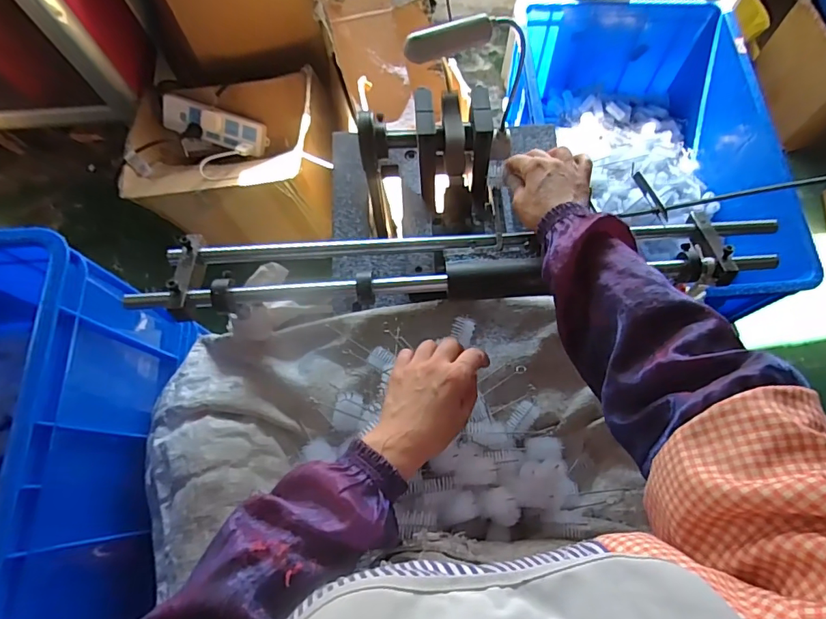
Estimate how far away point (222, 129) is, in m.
1.11
